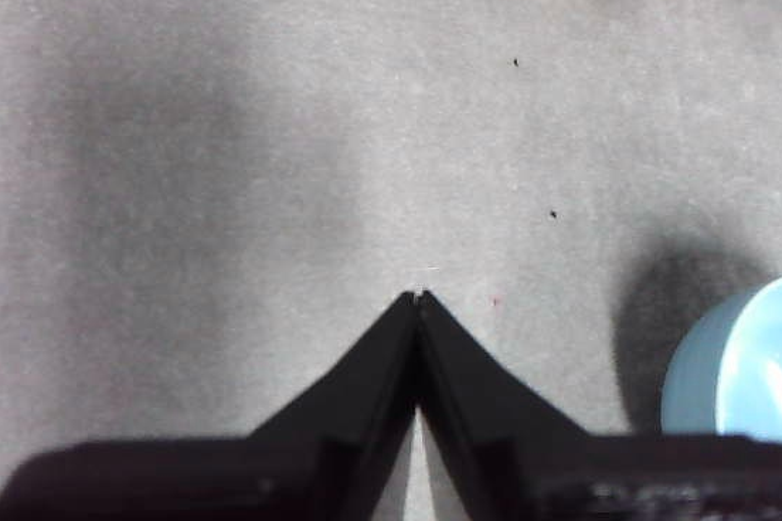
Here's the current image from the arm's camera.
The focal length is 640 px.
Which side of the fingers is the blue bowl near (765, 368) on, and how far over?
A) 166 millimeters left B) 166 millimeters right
B
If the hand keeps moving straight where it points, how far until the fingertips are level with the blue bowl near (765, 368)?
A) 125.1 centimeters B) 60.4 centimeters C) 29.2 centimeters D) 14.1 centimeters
D
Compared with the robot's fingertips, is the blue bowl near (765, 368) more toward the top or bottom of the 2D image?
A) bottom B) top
A
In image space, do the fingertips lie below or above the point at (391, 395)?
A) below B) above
B
